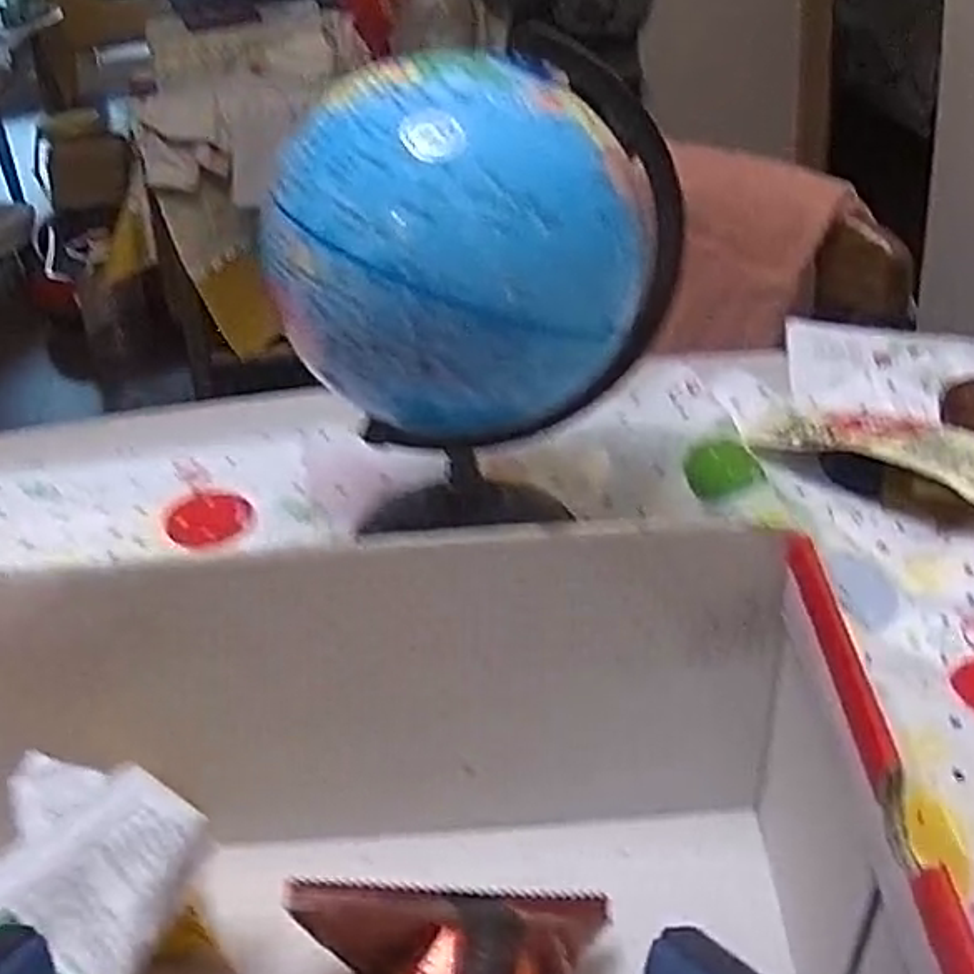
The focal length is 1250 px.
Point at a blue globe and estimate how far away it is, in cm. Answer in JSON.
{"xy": [458, 242], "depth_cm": 36.6}
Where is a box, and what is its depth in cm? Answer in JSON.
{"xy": [596, 706], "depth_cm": 36.0}
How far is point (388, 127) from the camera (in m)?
0.37
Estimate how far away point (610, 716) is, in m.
0.36
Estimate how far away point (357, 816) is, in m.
0.39
